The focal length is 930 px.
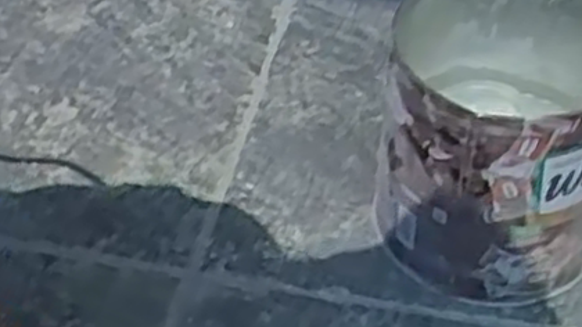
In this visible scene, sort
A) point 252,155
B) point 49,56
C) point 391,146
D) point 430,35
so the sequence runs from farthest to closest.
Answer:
1. point 49,56
2. point 252,155
3. point 430,35
4. point 391,146

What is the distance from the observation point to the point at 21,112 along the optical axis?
72.3 centimetres

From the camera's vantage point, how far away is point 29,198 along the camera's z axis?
0.656 meters

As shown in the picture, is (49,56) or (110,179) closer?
(110,179)

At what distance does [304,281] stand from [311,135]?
0.135 m

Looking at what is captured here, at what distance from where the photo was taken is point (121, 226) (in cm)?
63.3

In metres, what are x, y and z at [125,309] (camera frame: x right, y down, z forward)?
(-0.105, 0.093, 0.588)

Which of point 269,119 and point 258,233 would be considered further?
point 269,119

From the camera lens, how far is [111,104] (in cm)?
72.6

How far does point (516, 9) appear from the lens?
1.988ft

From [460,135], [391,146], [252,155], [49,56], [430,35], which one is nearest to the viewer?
[460,135]

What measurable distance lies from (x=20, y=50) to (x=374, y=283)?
1.258ft

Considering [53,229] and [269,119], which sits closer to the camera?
[53,229]

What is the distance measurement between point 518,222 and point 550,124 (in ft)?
0.239

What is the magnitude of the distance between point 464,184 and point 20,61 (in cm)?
42.5

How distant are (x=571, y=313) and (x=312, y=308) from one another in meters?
0.160

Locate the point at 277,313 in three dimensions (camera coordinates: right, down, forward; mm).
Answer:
(-8, 93, 580)

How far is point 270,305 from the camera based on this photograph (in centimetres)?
58.6

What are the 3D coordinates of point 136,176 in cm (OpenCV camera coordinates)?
(-11.2, 1.0, 67.0)

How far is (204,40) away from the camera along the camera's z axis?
78.5 cm

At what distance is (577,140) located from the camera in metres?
0.492

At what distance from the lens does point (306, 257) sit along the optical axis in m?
0.616

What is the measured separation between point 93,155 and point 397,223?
0.792 feet
